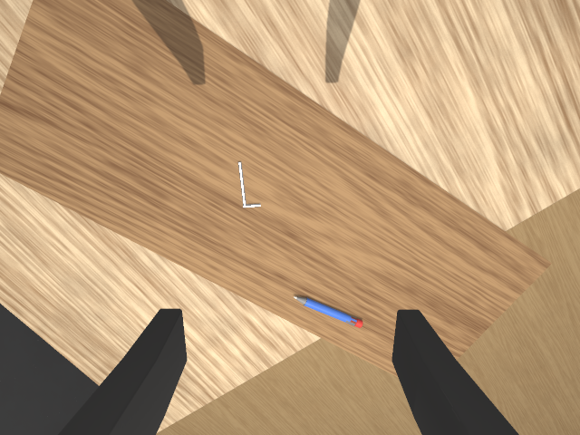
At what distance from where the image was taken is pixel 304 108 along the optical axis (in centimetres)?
34.5

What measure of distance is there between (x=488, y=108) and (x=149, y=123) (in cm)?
33.2

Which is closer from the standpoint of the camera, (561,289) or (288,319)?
(288,319)

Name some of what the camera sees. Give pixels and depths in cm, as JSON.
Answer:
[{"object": "hex key", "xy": [243, 188], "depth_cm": 36.8}, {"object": "pen", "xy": [330, 312], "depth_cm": 41.8}]

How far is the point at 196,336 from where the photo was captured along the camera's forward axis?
17.22 inches

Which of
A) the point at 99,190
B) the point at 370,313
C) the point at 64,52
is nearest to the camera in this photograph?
the point at 64,52

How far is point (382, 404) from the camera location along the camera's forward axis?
1477 mm

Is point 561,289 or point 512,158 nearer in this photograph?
point 512,158

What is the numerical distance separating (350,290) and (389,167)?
150 millimetres

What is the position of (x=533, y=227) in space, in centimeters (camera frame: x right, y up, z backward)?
(82.4, -3.5, -121.1)

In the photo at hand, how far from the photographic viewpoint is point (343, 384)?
4.700 feet

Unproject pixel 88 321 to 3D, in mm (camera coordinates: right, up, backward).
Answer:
(-240, -123, -425)

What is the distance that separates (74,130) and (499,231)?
0.455 metres

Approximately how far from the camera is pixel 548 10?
0.322m

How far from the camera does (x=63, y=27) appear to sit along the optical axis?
0.314 m

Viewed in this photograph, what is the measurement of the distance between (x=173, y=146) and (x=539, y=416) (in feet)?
6.245

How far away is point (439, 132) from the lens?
35.8cm

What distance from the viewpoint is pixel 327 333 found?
439 mm
